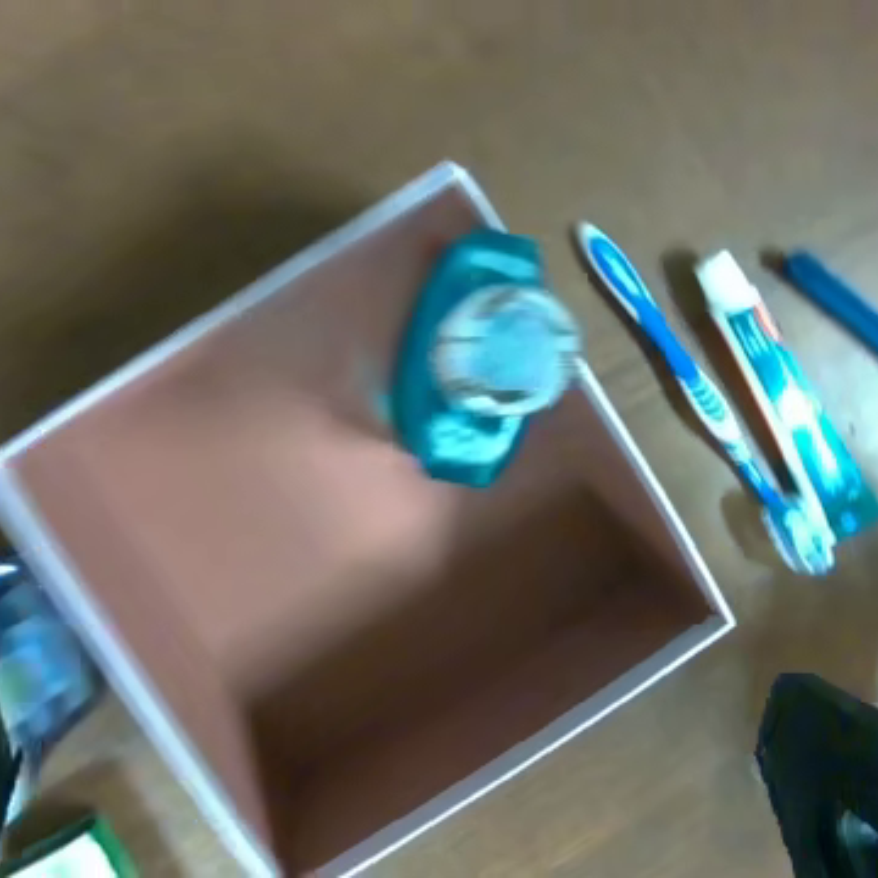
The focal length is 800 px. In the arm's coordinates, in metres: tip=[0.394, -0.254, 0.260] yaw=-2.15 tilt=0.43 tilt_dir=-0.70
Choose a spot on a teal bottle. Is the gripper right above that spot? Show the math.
Teal bottle: pixel (471, 367)
Where the gripper would land: (361, 494)
Gap right in the image ≈ 0.024 m
Gap up in the image ≈ 0.048 m
Image right, in the arm's axes = (cos(yaw), sin(yaw)) = (cos(-2.15), sin(-2.15)) = (-0.547, -0.837)
Image up, in the arm's axes = (-sin(yaw), cos(yaw)) = (0.837, -0.547)
Move = gap right × image right + gap up × image up = 0.024 × (-0.547, -0.837) + 0.048 × (0.837, -0.547) = (0.027, -0.046) m
New position = tip + move = (0.394, -0.254) + (0.027, -0.046) = (0.421, -0.300) m
Distance to move = √(0.027² + (-0.046)²) = 0.053 m
Lined up (within 0.02 m)? 0.053 ≥ 0.02, so no
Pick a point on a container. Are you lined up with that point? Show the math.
Container: pixel (342, 574)
Where the gripper would land: (361, 494)
Gap right in the image ≈ -0.008 m
Gap up in the image ≈ -0.037 m
Image right, in the arm's axes = (cos(yaw), sin(yaw)) = (cos(-2.15), sin(-2.15)) = (-0.547, -0.837)
Image up, in the arm's axes = (-sin(yaw), cos(yaw)) = (0.837, -0.547)
Move = gap right × image right + gap up × image up = -0.008 × (-0.547, -0.837) + (-0.037) × (0.837, -0.547) = (-0.027, 0.027) m
New position = tip + move = (0.394, -0.254) + (-0.027, 0.027) = (0.367, -0.227) m
Distance to move = √((-0.027)² + 0.027²) = 0.038 m
Lined up (within 0.02 m)? 0.038 ≥ 0.02, so no
